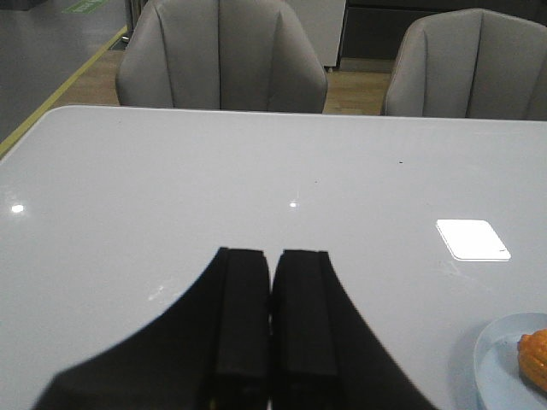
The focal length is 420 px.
Question: which is deeper point (149, 215) or point (242, 86)
Answer: Point (242, 86).

Question: I'm trying to figure out if point (451, 64) or point (82, 231) is closer to the camera. Which?
Answer: Point (82, 231).

Question: distance from camera to point (425, 125)?
Answer: 83.0 centimeters.

Question: the depth at point (228, 291)?
Answer: 9.4 centimeters.

Question: How far would I have to move to get from point (425, 125) to point (82, 231) in a straight line?
Answer: 64.2 centimeters.

Question: What is the depth value of point (490, 67)?
Answer: 101.2 centimeters.

Question: how far away is point (490, 67) from point (228, 291)
Answer: 110.3 centimeters.

